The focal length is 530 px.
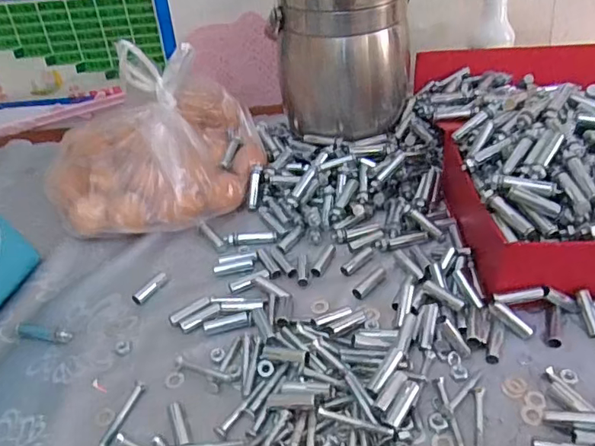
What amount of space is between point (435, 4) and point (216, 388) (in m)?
0.623

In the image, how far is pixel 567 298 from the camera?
451 mm

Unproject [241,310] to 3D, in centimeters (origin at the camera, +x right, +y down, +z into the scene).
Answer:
(-5.1, 8.0, 48.4)

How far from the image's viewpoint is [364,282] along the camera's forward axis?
50.3 cm

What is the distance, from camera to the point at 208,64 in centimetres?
78.1

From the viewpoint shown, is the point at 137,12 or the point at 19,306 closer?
the point at 19,306

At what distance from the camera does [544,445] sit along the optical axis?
1.194 feet

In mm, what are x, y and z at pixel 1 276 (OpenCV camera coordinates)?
(-288, 52, 516)

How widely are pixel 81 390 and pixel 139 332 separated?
2.65 inches

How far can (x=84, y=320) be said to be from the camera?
1.638ft

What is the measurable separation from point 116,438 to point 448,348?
0.266m

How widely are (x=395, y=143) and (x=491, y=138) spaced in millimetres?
146

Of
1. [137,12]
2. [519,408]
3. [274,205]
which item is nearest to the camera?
[519,408]

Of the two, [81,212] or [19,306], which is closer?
[19,306]

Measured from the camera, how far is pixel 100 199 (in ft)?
1.914

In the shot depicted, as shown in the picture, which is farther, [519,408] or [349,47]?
[349,47]

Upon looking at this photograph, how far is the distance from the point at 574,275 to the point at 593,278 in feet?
0.048

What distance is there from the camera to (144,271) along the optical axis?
543 mm

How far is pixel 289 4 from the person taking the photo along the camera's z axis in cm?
58.9

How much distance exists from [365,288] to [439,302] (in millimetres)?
69

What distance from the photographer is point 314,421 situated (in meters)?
0.383

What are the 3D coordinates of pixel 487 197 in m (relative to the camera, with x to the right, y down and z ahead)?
(0.163, -0.022, 0.456)

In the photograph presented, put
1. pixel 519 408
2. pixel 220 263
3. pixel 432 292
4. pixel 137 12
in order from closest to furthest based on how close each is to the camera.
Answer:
1. pixel 519 408
2. pixel 432 292
3. pixel 220 263
4. pixel 137 12
